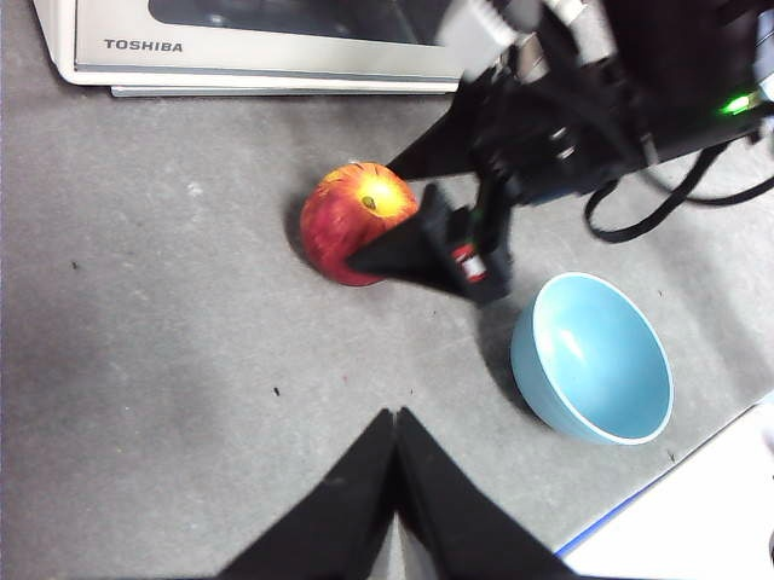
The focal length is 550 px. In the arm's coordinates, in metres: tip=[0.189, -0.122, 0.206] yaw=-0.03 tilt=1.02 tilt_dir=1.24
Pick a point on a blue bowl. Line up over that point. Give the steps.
Blue bowl: pixel (589, 365)
Going straight down, the gripper lands at: (232, 552)
Offset right in the picture ≈ 0.249 m
Offset up in the picture ≈ 0.145 m
Picture right, in the arm's axes = (cos(yaw), sin(yaw)) = (cos(-0.03), sin(-0.03)) = (1.000, -0.030)
Picture up, in the arm's axes = (-sin(yaw), cos(yaw)) = (0.030, 1.000)
Move = offset right × picture right + offset up × picture up = 0.249 × (1.000, -0.030) + 0.145 × (0.030, 1.000) = (0.253, 0.138) m
New position = tip + move = (0.189, -0.122) + (0.253, 0.138) = (0.442, 0.016) m
Length of the move = √(0.253² + 0.138²) = 0.288 m
Lined up before the move (within 0.02 m)? 0.288 ≥ 0.02, so no
